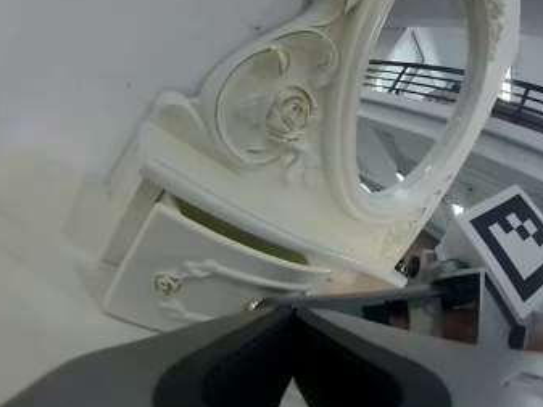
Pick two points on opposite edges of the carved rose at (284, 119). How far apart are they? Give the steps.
Physical span ≈ 7.1 cm
Edge pixels: (274, 139), (303, 88)
Span in pixels = √((303 − 274)² + (139 − 88)²) = 59 px
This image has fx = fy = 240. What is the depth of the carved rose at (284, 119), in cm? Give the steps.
Depth = focal length × physical span / span in pixels = 240 × 7.1 / 59 = 28.9 cm
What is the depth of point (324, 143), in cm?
34.5
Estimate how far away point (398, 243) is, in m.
0.663
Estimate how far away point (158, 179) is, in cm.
12.3
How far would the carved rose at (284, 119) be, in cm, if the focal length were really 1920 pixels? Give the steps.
Depth = focal length × physical span / span in pixels = 1920 × 7.1 / 59 = 231.1 cm
